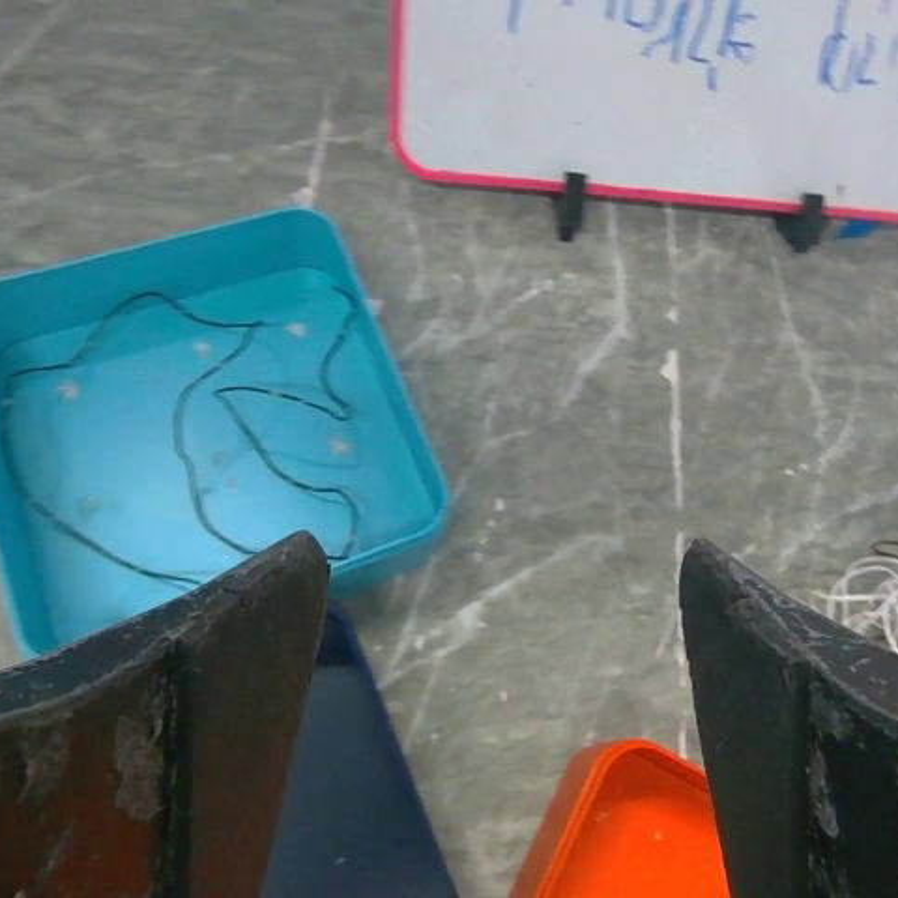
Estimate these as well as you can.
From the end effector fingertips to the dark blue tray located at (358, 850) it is 0.272 m.
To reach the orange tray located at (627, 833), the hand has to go right.
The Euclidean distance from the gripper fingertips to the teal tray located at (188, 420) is 0.316 m.
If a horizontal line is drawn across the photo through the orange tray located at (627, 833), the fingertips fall above it.
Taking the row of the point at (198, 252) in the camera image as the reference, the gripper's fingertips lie below it.
